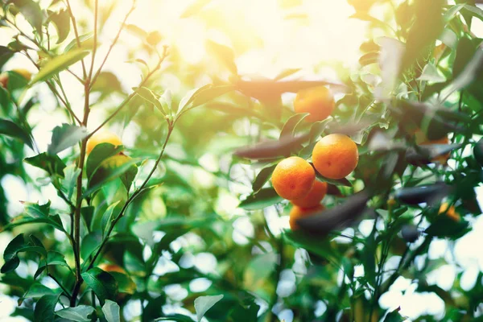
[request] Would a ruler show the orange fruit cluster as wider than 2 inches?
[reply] Yes
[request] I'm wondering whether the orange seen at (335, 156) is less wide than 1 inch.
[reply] No
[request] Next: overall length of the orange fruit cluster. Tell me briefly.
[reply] The physical length of the orange fruit cluster comes to roughly 6.4 inches.
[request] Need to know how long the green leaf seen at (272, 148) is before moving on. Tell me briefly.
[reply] The estimated length of the green leaf seen at (272, 148) is 3.6 inches.
